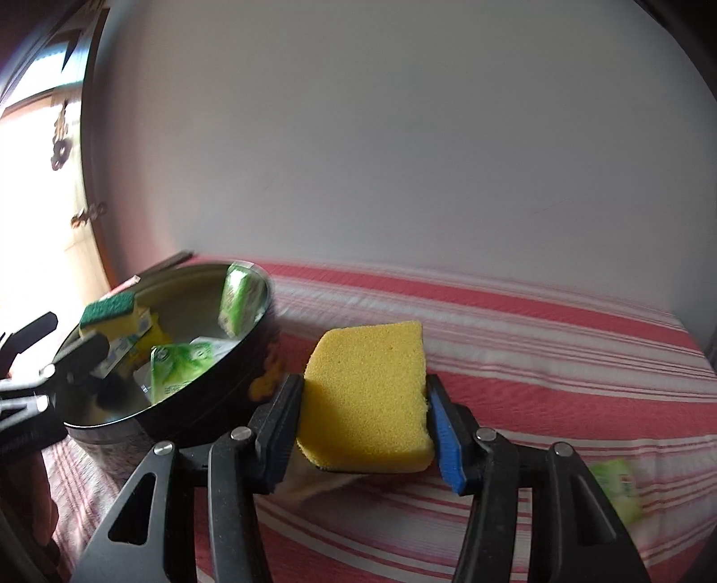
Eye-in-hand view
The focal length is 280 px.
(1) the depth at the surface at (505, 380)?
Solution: 185 mm.
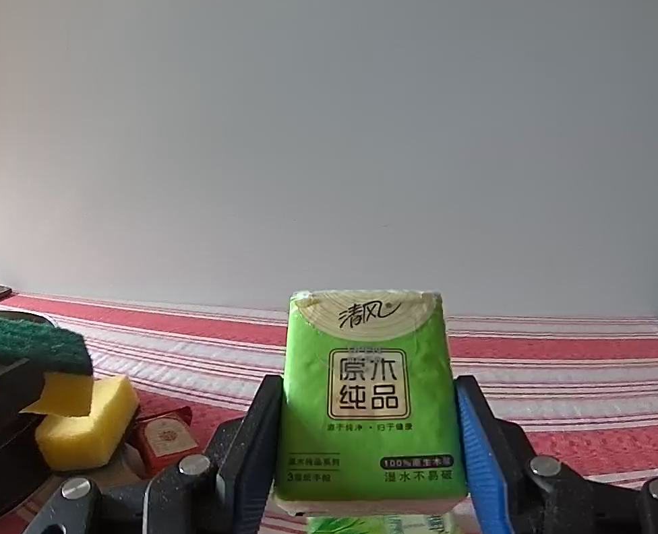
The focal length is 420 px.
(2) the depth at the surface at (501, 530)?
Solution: 61 mm.
